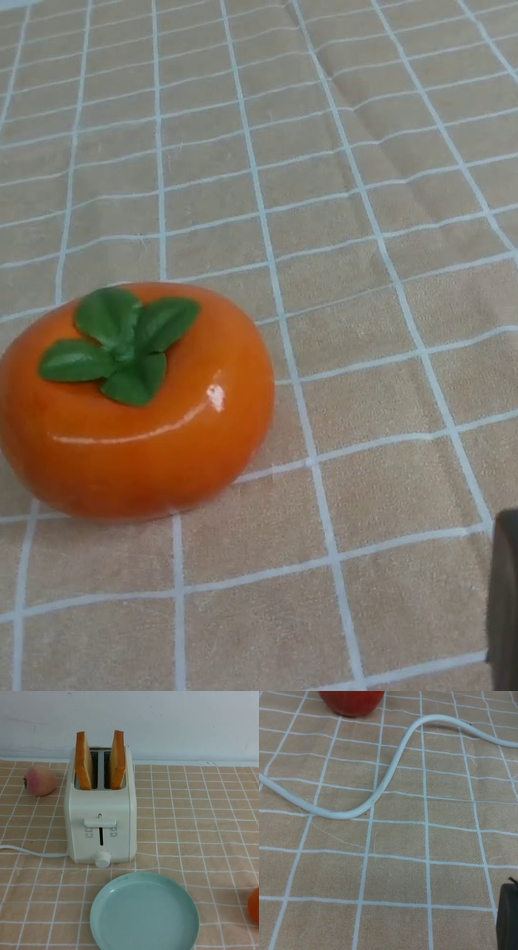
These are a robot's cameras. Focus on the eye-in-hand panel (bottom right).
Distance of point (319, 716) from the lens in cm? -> 39.4 cm
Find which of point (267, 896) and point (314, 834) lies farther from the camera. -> Point (314, 834)
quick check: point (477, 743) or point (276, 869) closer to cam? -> Point (276, 869)
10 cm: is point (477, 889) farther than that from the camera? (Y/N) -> Y
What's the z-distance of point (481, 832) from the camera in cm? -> 29.1 cm
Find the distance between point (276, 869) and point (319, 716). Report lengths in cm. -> 21.9 cm
